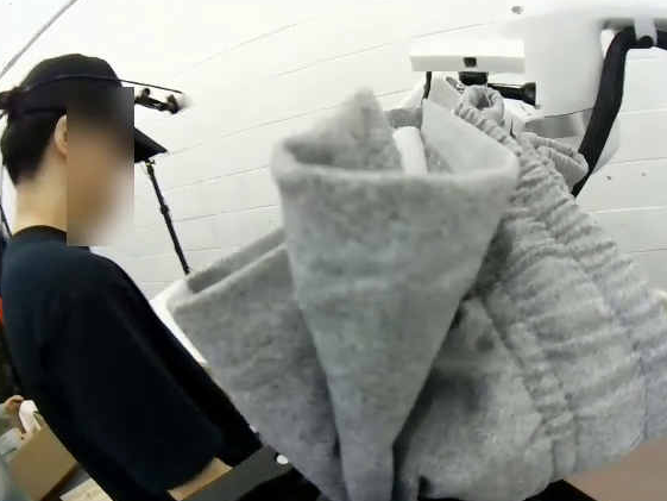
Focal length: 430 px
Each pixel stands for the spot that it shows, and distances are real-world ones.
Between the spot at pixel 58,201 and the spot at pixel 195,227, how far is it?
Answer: around 1.80 m
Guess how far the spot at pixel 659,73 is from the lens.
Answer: around 1.17 m
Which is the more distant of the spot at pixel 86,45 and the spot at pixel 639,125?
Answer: the spot at pixel 86,45
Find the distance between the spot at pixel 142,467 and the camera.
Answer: around 0.39 m
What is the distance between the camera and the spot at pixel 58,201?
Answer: around 0.45 m
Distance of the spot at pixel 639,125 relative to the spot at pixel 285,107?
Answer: around 1.45 m
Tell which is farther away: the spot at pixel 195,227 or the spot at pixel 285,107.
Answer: the spot at pixel 195,227
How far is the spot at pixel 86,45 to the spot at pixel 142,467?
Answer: around 2.37 m
